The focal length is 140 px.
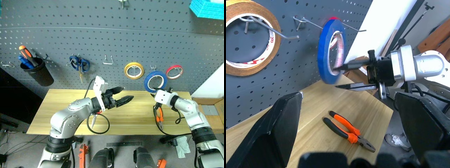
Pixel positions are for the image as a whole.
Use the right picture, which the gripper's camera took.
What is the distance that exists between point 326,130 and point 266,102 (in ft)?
0.552

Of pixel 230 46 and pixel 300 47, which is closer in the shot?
pixel 230 46

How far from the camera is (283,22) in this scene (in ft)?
0.781

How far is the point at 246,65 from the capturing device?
222mm

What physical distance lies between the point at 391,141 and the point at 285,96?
1.296 metres

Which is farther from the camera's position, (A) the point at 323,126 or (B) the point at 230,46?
(A) the point at 323,126

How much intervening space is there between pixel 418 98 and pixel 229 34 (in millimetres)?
227

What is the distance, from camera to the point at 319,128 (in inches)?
14.19

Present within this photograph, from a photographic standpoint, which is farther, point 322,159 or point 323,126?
point 323,126

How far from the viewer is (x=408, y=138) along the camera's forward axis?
3.36 inches

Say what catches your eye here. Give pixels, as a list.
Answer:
- hook (361,30)

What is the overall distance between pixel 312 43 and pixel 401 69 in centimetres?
22.1

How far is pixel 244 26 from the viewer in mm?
186

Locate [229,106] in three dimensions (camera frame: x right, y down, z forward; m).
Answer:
(-0.201, 0.040, 0.250)

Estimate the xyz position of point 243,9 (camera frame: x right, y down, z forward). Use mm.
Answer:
(-115, -91, 165)

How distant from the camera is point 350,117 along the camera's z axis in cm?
43.0

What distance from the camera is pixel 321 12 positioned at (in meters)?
0.306

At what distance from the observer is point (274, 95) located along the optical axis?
0.344 m
